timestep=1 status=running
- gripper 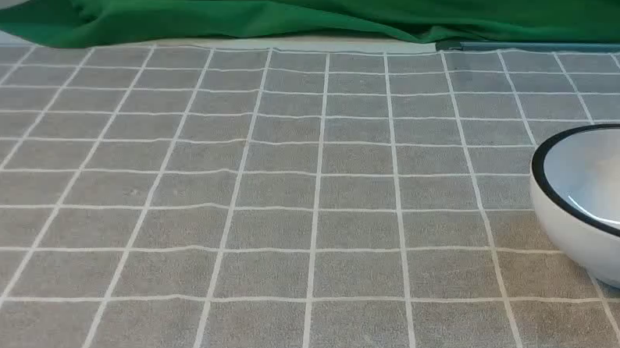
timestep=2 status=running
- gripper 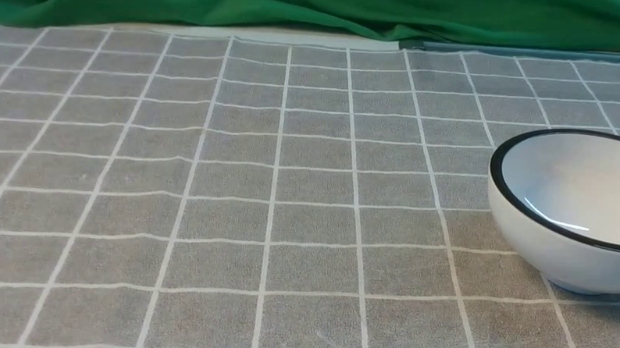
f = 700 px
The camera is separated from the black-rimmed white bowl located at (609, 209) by 0.358 m.
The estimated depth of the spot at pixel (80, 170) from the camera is 0.414 m.
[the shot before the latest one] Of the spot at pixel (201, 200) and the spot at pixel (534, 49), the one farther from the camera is the spot at pixel (534, 49).
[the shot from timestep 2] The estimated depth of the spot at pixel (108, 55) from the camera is 0.550 m.
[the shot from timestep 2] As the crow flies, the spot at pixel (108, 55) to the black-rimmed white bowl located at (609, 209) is 0.374 m.
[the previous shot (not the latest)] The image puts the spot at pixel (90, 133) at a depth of 0.476 m.
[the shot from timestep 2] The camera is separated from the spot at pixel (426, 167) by 0.435 m.
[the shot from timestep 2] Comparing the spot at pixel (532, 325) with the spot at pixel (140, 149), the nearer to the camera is the spot at pixel (532, 325).
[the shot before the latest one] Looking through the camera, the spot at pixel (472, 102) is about 0.513 m away.
